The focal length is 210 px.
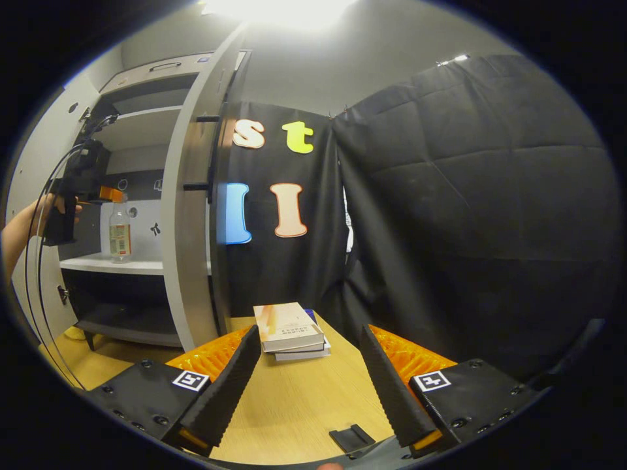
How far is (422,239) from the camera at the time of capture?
27.58 inches

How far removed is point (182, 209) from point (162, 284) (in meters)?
0.575

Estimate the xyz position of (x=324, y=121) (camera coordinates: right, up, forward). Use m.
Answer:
(0.072, 0.846, 1.167)

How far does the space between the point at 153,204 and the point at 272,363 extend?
68.4 centimetres

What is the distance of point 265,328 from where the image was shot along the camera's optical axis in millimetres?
548

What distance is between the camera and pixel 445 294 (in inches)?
24.20

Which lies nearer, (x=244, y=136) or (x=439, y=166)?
(x=439, y=166)

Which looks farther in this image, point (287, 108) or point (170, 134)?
point (287, 108)

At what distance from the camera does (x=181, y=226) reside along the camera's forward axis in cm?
19.5

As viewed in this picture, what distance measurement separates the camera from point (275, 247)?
918 millimetres

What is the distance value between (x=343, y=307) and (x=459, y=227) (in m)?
0.717

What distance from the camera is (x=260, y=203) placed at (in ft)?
2.951

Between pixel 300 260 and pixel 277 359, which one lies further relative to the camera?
pixel 300 260

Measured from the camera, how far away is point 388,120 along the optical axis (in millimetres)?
796

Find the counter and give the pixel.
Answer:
[291, 405]

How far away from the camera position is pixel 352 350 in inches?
23.29

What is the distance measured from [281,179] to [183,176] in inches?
32.00

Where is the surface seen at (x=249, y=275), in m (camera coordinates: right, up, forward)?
(-0.283, -0.200, 0.867)
